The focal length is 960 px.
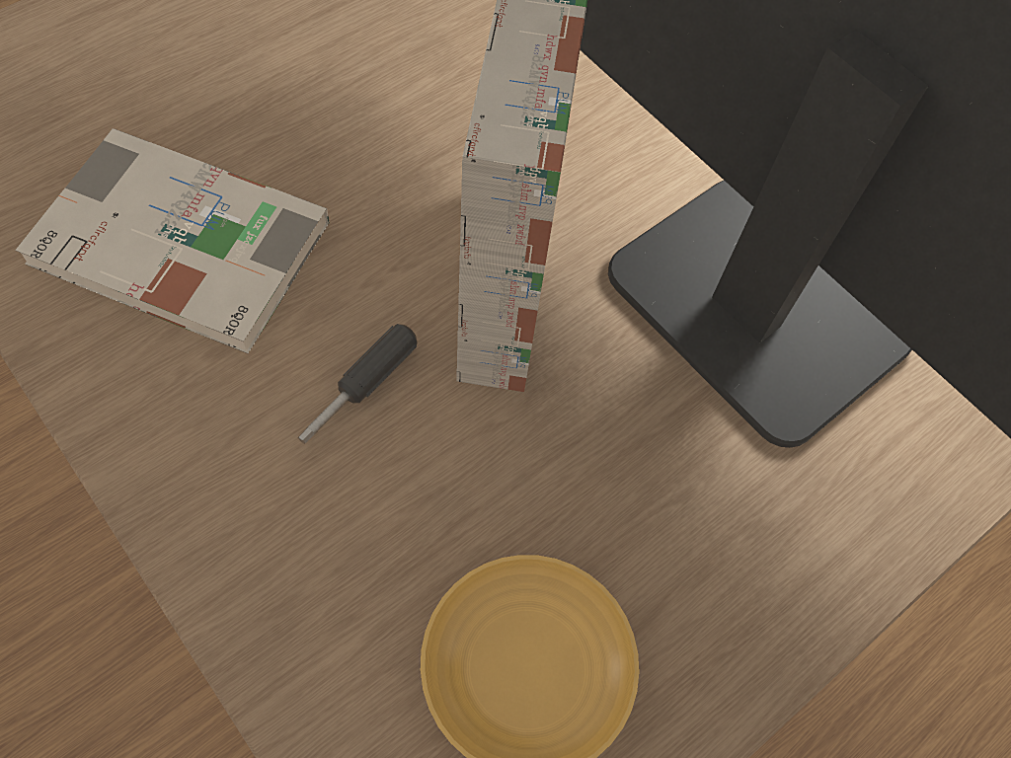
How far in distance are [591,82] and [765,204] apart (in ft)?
0.985

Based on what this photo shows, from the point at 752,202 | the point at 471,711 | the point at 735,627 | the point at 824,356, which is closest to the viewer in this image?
the point at 471,711

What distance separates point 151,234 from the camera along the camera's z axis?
0.779 m

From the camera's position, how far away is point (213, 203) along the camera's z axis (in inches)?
31.34

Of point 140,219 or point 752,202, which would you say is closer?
point 752,202

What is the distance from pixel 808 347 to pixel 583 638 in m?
0.301

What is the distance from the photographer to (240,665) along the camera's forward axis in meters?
0.648

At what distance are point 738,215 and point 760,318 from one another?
0.122 metres

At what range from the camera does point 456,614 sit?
25.88 inches

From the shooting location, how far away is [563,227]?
0.830 metres

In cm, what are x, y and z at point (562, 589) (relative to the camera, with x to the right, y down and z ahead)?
(4.0, 14.7, 67.1)

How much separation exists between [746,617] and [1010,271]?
0.288 m

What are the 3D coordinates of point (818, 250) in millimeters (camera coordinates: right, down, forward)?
(218, -90, 669)

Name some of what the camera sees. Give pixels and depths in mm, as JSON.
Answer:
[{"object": "book", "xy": [177, 239], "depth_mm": 778}, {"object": "box", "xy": [513, 184], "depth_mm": 533}]

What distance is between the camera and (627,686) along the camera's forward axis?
2.082ft

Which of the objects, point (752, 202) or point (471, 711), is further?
point (752, 202)

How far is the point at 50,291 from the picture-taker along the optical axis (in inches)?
30.41

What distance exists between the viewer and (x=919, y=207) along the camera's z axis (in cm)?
60.2
